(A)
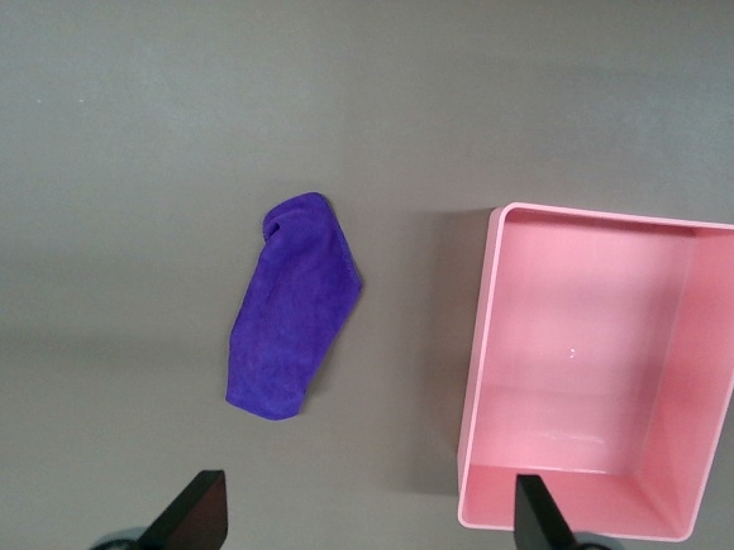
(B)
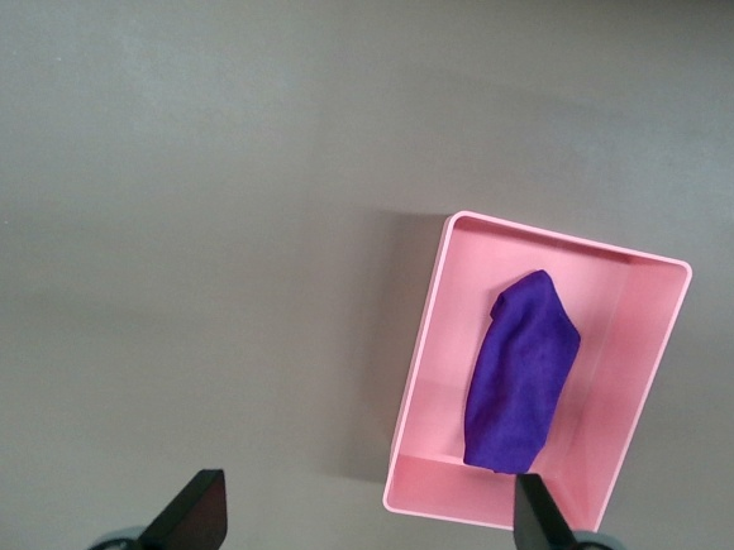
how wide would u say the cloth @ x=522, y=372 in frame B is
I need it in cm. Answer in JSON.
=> {"value_cm": 10.6}
